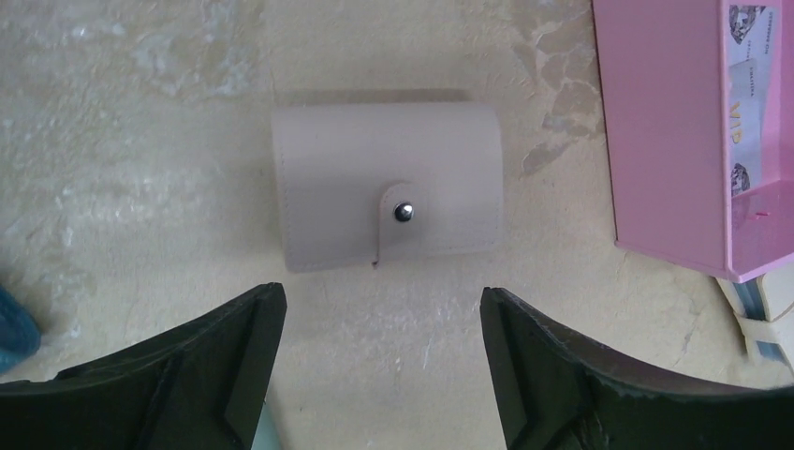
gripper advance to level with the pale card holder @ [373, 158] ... 0.057 m
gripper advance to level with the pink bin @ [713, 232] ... 0.046 m
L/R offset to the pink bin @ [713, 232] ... 0.157 m to the right
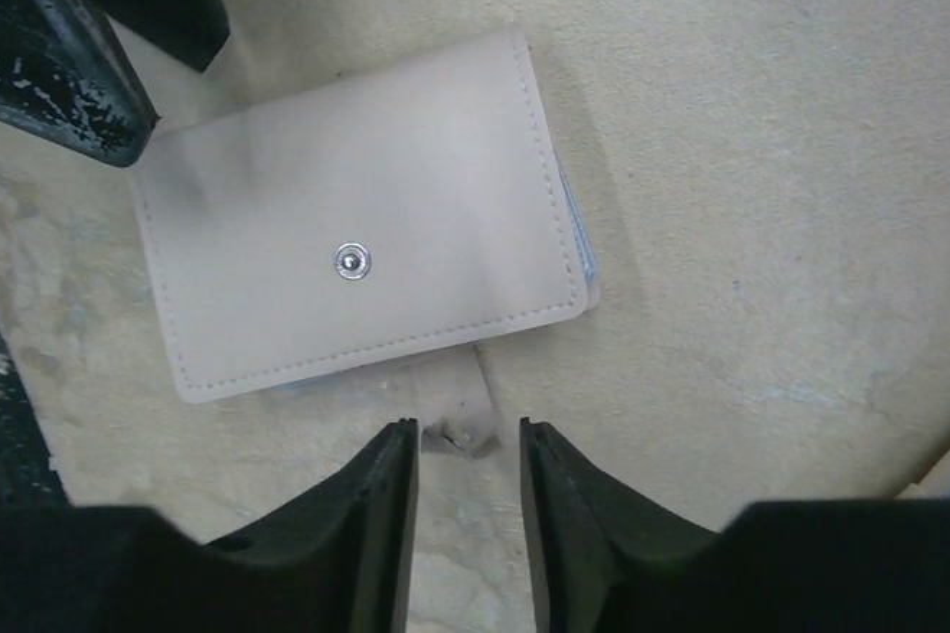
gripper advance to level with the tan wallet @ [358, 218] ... 0.040 m
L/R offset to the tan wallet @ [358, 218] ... 0.026 m to the left
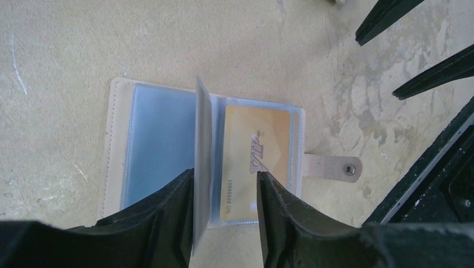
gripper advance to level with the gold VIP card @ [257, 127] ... 0.050 m
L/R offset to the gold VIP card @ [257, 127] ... 0.021 m to the right
